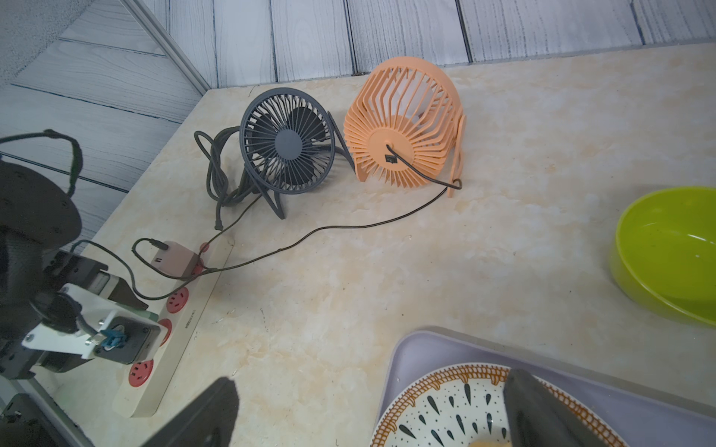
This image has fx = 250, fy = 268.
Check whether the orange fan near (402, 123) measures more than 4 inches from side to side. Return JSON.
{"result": true}

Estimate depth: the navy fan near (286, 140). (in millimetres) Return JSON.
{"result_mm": 350}

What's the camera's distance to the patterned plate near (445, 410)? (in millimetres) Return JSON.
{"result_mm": 217}

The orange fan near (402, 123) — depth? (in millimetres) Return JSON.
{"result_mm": 290}

